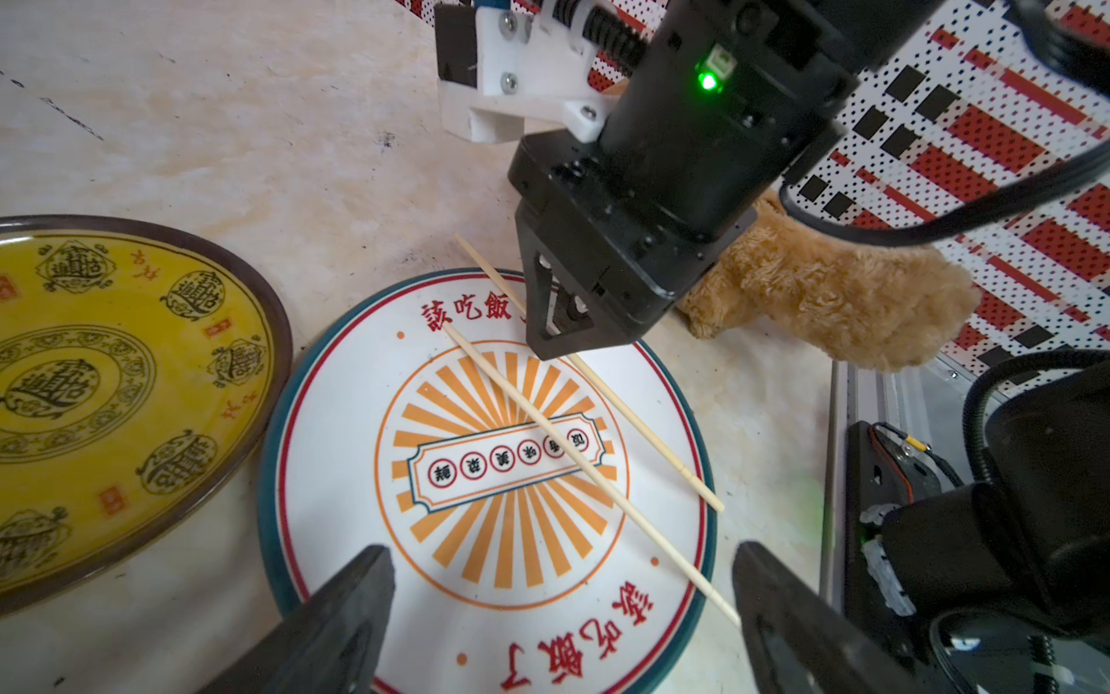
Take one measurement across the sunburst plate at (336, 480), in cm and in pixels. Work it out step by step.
Real size ≈ 19.5 cm
Opposite edges: (259, 477), (711, 472)
Size in pixels = √((711 − 259)² + (477 − 472)²) = 452 px
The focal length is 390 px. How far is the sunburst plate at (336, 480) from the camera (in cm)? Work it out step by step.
Distance = focal length × real size ÷ size in pixels = 390 × 19.5 ÷ 452 = 16.8 cm
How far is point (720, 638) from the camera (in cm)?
18.2
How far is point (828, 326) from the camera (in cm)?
22.4
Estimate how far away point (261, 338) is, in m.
0.176
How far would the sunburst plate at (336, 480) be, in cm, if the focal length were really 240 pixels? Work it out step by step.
Distance = focal length × real size ÷ size in pixels = 240 × 19.5 ÷ 452 = 10.4 cm
